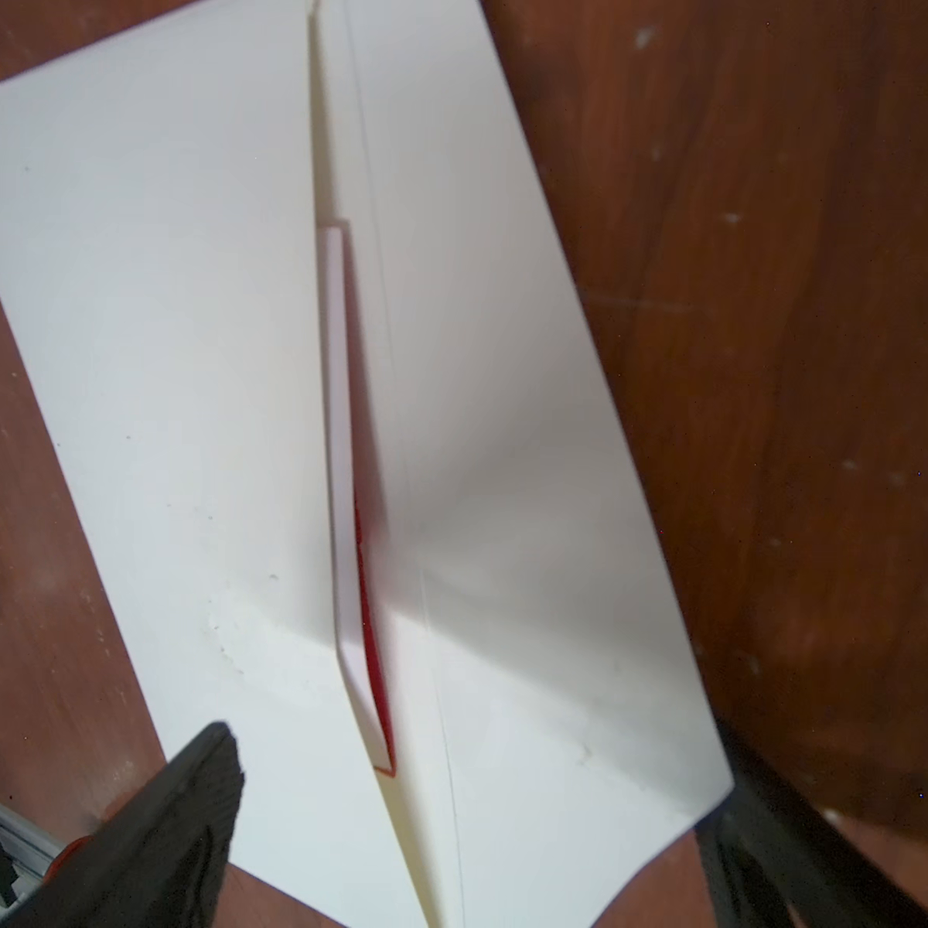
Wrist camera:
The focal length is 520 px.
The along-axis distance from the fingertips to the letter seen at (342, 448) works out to 0.031 m.
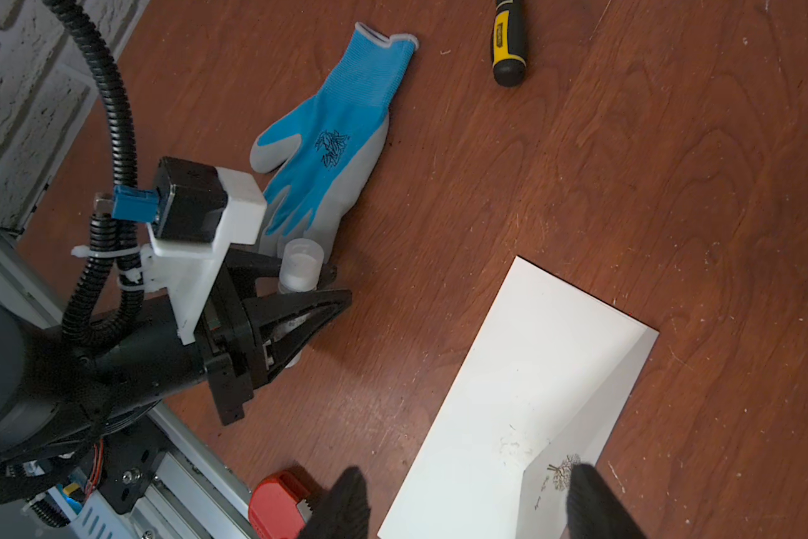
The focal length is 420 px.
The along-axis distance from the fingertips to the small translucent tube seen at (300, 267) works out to 0.201 m.
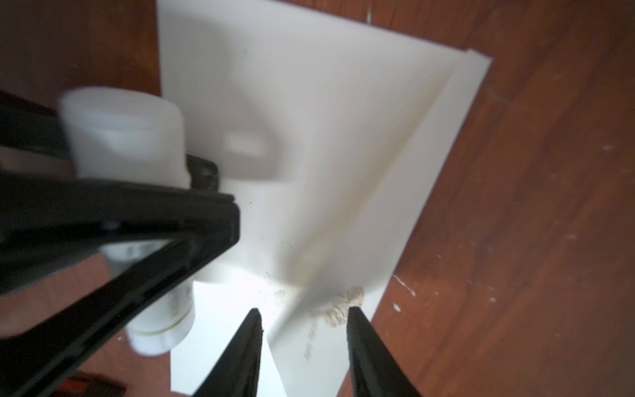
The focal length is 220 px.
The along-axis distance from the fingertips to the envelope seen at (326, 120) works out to 0.024 m.
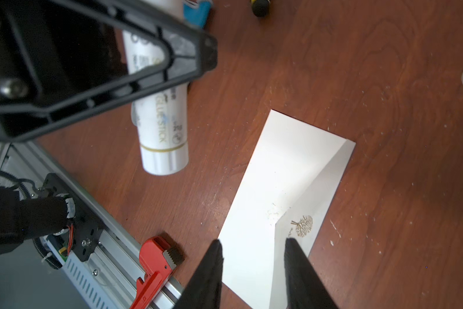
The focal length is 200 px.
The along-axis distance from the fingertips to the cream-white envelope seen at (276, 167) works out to 0.147 m.
